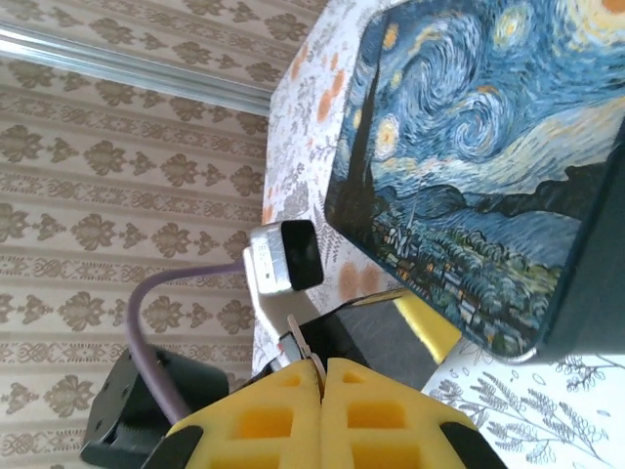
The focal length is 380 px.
* **point (x=259, y=283) to point (x=440, y=246) depth separation (millimeters):** 66
* **point (x=257, y=178) to point (x=525, y=312) depth separation (millimeters):** 712
* **depth to point (x=530, y=116) (millimeters):** 119
* **farther from viewpoint point (x=290, y=239) vs point (x=535, y=57):** point (x=290, y=239)
